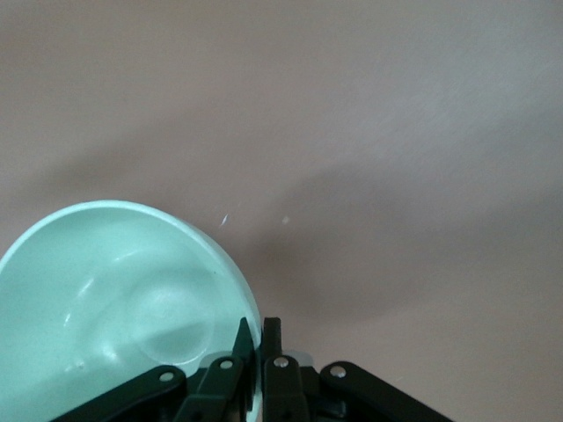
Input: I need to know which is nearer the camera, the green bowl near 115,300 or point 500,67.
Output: The green bowl near 115,300
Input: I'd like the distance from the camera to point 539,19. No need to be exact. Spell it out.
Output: Twenty-seven centimetres
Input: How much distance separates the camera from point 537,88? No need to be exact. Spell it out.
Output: Twenty-seven centimetres
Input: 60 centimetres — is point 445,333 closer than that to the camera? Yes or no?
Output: Yes
